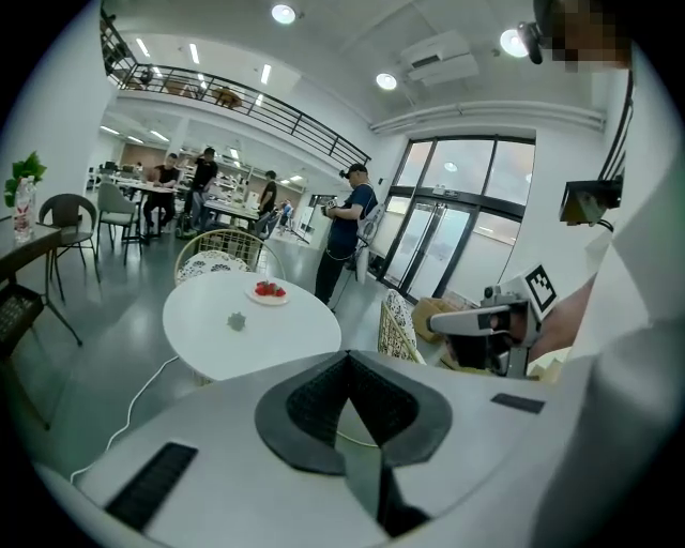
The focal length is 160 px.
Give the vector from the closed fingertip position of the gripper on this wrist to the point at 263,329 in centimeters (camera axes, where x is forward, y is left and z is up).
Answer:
(25.4, 20.6, -8.5)

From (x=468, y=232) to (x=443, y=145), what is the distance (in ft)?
8.48

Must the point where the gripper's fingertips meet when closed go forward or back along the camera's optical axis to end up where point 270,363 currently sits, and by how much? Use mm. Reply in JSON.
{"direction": "forward", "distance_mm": 174}

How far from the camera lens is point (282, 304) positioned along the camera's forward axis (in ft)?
1.60

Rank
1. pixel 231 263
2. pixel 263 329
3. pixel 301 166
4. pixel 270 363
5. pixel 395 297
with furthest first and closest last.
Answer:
pixel 301 166
pixel 231 263
pixel 395 297
pixel 263 329
pixel 270 363

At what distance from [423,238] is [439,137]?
116.22 inches

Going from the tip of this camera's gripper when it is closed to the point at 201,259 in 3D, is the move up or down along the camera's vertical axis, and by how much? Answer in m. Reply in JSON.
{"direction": "up", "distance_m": 0.122}

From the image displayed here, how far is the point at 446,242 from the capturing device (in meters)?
3.11

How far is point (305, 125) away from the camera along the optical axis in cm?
338.8

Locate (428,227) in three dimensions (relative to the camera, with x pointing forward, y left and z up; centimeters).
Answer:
(346.5, -198.2, 108.2)

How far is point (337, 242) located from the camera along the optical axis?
1.40 metres

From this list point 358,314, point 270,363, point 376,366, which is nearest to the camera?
point 376,366

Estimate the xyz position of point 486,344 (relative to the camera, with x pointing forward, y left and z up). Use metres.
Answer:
(0.170, -0.197, -0.098)

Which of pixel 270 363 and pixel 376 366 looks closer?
pixel 376 366

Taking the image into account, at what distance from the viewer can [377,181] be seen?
4439 millimetres

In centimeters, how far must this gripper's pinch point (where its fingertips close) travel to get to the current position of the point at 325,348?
31.8

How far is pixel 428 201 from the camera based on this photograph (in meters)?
3.52

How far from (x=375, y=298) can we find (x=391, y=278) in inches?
47.94

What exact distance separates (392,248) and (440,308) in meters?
2.15

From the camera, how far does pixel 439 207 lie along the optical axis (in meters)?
3.30

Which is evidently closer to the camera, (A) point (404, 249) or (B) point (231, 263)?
(B) point (231, 263)

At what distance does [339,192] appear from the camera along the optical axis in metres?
5.36

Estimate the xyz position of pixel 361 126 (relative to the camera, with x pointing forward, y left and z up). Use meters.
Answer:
(4.028, -0.537, 4.615)

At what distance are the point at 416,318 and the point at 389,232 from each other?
2.71 meters

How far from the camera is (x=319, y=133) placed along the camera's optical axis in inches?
143.86

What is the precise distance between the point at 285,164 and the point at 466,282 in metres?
5.64

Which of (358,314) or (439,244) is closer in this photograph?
(358,314)
